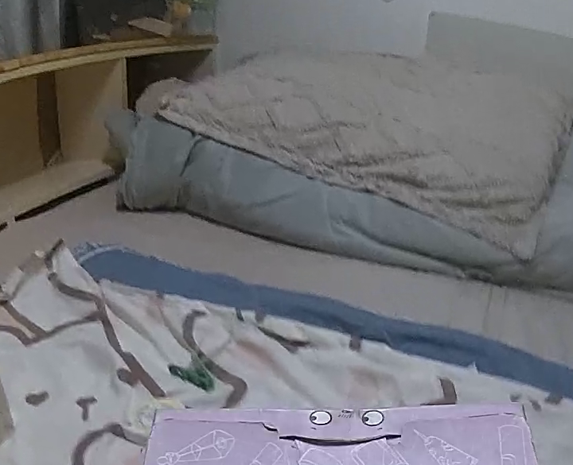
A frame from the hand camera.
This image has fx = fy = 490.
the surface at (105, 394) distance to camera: 0.43 m
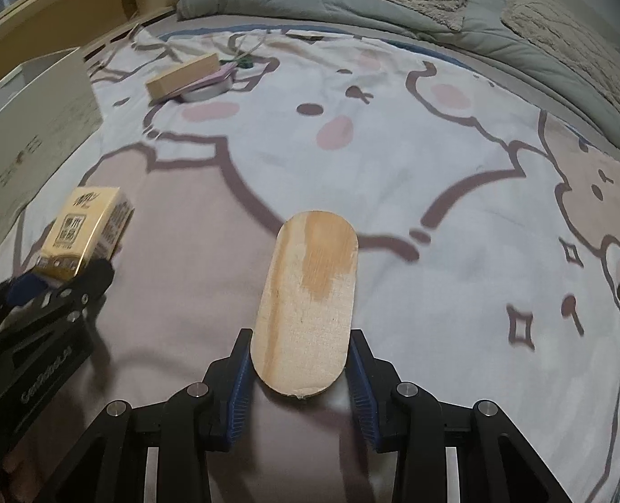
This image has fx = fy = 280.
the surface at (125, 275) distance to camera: 0.14 m
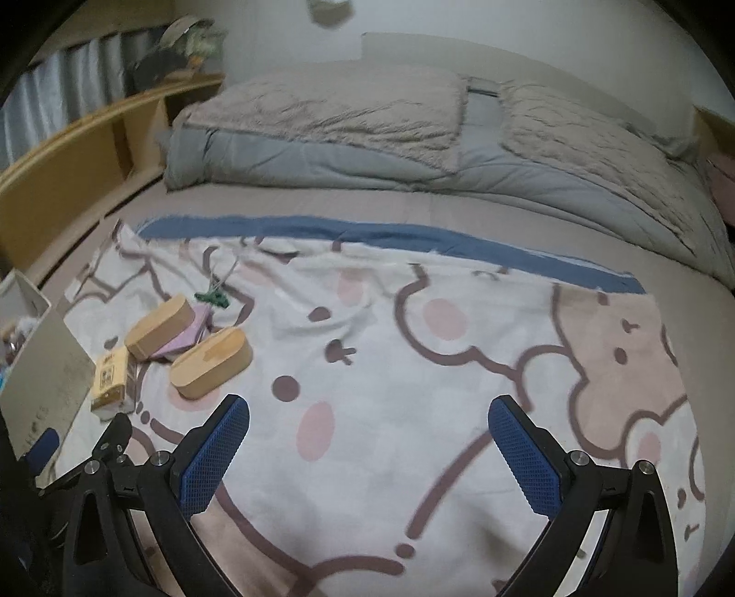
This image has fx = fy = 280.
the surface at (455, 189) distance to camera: 0.54 m
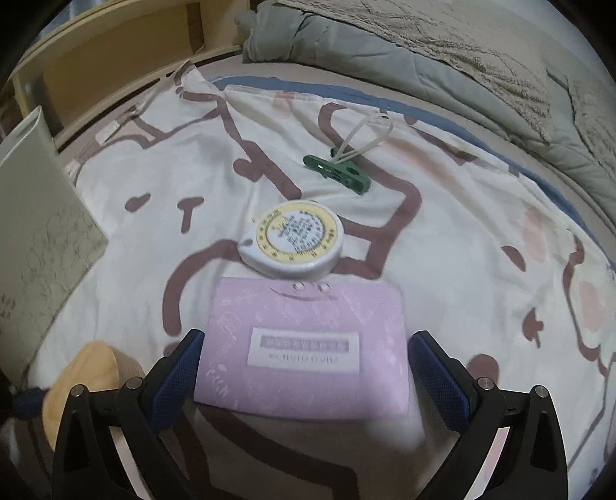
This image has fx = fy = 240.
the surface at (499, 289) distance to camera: 0.11 m
